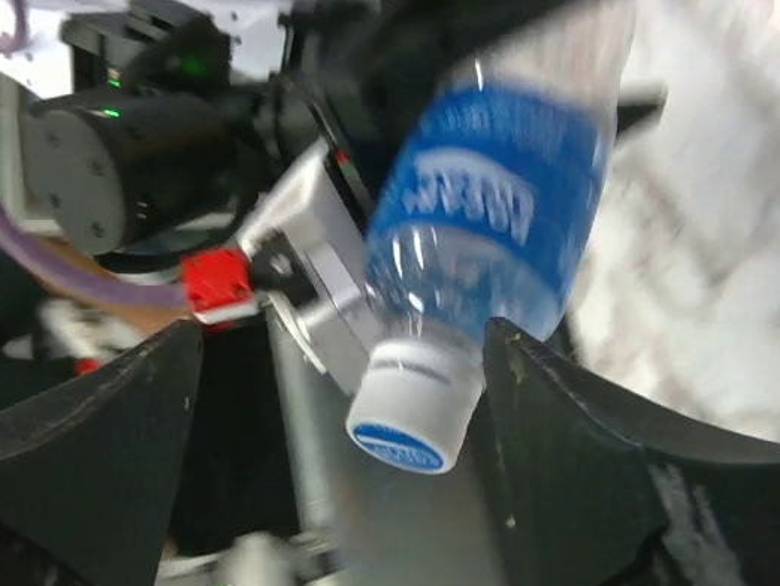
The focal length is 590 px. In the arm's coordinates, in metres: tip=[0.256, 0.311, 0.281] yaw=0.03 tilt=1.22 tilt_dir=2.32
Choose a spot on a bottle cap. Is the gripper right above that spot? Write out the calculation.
Bottle cap: pixel (419, 392)
Going straight down, the gripper lands at: (407, 322)
Offset right in the image ~ 0.014 m
Offset up in the image ~ -0.014 m
Image right, in the arm's axes = (cos(yaw), sin(yaw)) = (cos(0.03), sin(0.03)) = (1.000, 0.030)
Image up, in the arm's axes = (-sin(yaw), cos(yaw)) = (-0.030, 1.000)
Move = offset right * image right + offset up * image up = 0.014 * (1.000, 0.030) + (-0.014) * (-0.030, 1.000) = (0.014, -0.014) m
Target = tip + move = (0.256, 0.311) + (0.014, -0.014) = (0.270, 0.297) m
Length of the move = sqrt(0.014**2 + (-0.014)**2) = 0.01980 m
Lined up (within 0.02 m)? 0.01980 < 0.02, so yes
